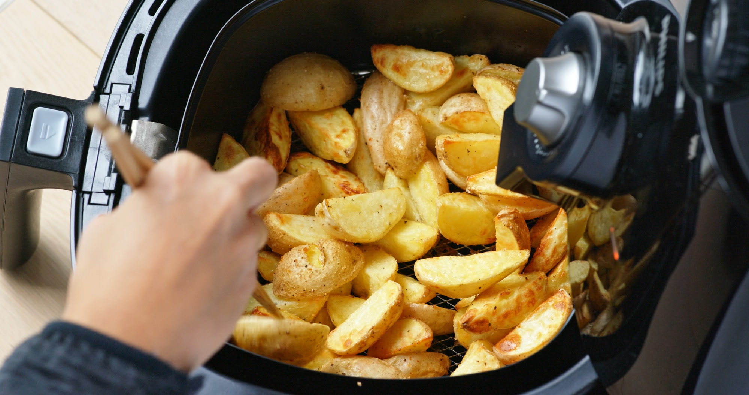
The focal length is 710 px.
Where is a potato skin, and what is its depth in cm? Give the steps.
Pixel: (307, 83)
Edges: (260, 87), (353, 81)
Apparent size = sqrt((353 - 260)^2 + (87 - 81)^2) = 93 px
Real size: about 6.6 cm
Depth = focal length * real size / apparent size = 710 * 6.6 / 93 = 50.4 cm
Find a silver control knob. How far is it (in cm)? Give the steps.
Pixel: (549, 95)
Edges: (535, 135), (567, 52)
Apparent size = sqrt((567 - 535)^2 + (135 - 52)^2) = 89 px
Real size: about 3.9 cm
Depth = focal length * real size / apparent size = 710 * 3.9 / 89 = 31.1 cm
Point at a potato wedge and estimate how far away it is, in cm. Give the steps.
Pixel: (467, 270)
Edges: (418, 278), (527, 258)
Apparent size = sqrt((527 - 418)^2 + (278 - 258)^2) = 111 px
Real size: about 6.6 cm
Depth = focal length * real size / apparent size = 710 * 6.6 / 111 = 42.2 cm
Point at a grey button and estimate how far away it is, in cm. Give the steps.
Pixel: (47, 132)
Edges: (42, 154), (51, 108)
Apparent size = sqrt((51 - 42)^2 + (154 - 108)^2) = 47 px
Real size: about 2.7 cm
Depth = focal length * real size / apparent size = 710 * 2.7 / 47 = 40.8 cm
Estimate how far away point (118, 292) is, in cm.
23.9
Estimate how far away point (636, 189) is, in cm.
30.3
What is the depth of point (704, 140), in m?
0.275
